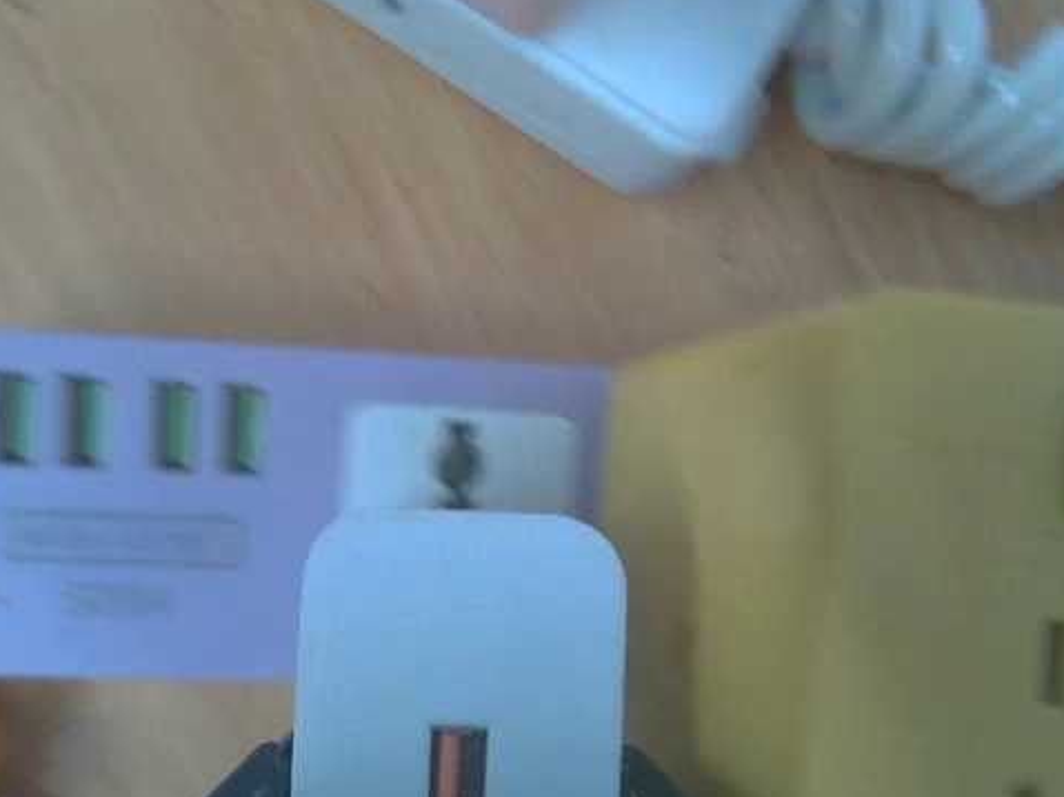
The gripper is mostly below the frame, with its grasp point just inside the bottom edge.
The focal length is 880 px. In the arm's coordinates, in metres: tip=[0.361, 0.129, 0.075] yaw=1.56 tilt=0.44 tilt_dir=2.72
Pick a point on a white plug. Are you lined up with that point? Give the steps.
White plug: pixel (458, 742)
Spot straight below the gripper: (450, 791)
Error right in the picture ≈ -0.002 m
Error up in the picture ≈ 0.012 m
Picture right, in the arm's axes = (cos(yaw), sin(yaw)) = (cos(1.56), sin(1.56)) = (0.011, 1.000)
Picture up, in the arm's axes = (-sin(yaw), cos(yaw)) = (-1.000, 0.011)
Move = error right * picture right + error up * picture up = -0.002 * (0.011, 1.000) + 0.012 * (-1.000, 0.011) = (-0.012, -0.002) m
Target = tip + move = (0.361, 0.129) + (-0.012, -0.002) = (0.349, 0.127) m
Distance to move = sqrt((-0.012)^2 + (-0.002)^2) = 0.012 m
Lined up (within 0.02 m)? 0.012 < 0.02, so yes
